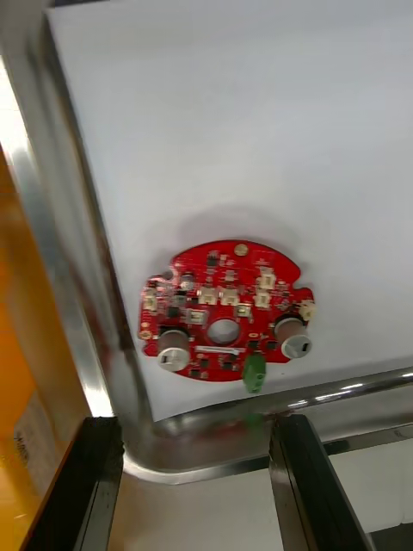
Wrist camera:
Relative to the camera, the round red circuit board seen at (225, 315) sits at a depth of 18cm.
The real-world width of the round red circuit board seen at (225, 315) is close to 9cm.
